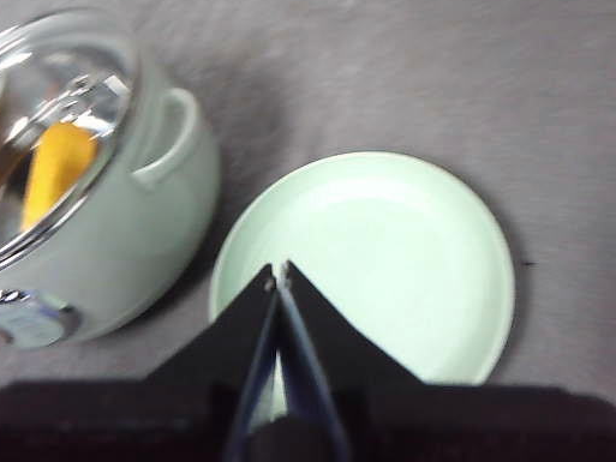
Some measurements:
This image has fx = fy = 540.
Prompt: How far is the corn near x=54, y=175 from the end of the gripper fingers (m)? Round it. Answer in a sentence.
Response: Distance is 0.34 m.

Prompt: distance left right from fingers to the plate near x=368, y=265 (m)? Round it. Tell me briefly.
Response: 0.06 m to the right, more or less.

Prompt: Work out how far the plate near x=368, y=265 is from the camera's viewpoint. In m, please. Round it. Answer in a sentence.
Response: It's 0.38 m away.

